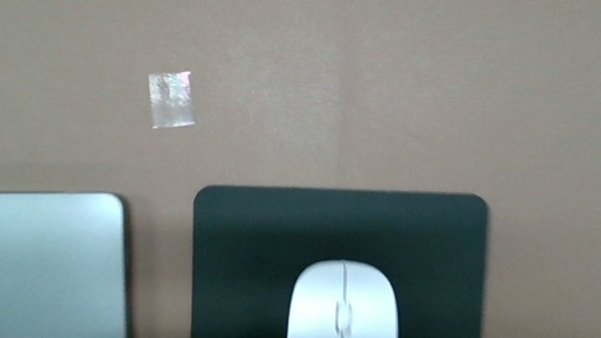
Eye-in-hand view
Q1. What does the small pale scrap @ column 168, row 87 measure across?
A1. I'd say 21 mm.

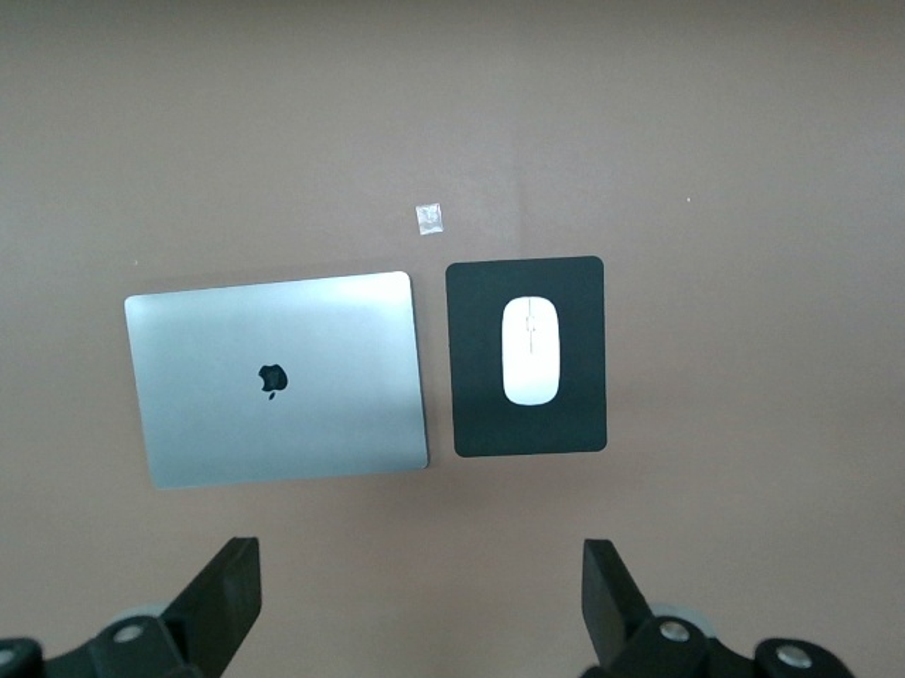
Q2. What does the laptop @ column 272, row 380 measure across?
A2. I'd say 207 mm.

